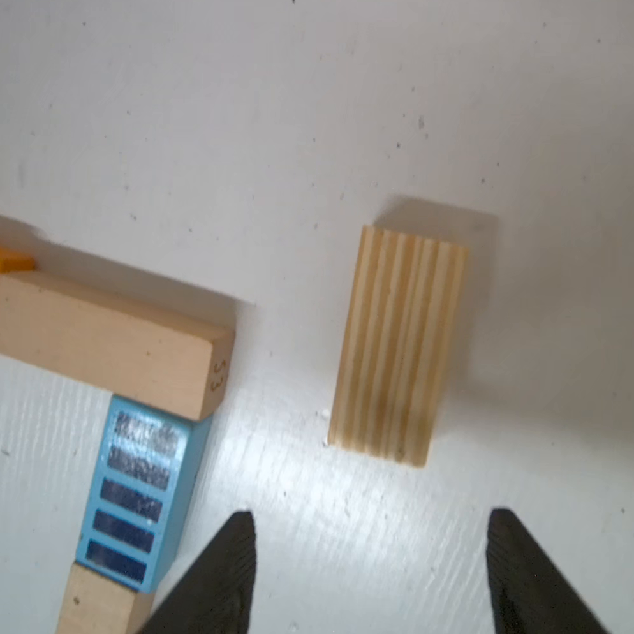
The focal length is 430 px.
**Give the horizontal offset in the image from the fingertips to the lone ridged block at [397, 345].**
0.9cm to the right

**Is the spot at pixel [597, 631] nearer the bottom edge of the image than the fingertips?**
yes

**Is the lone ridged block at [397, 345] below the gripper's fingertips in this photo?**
no

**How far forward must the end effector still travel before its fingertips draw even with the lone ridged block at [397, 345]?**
4.5cm

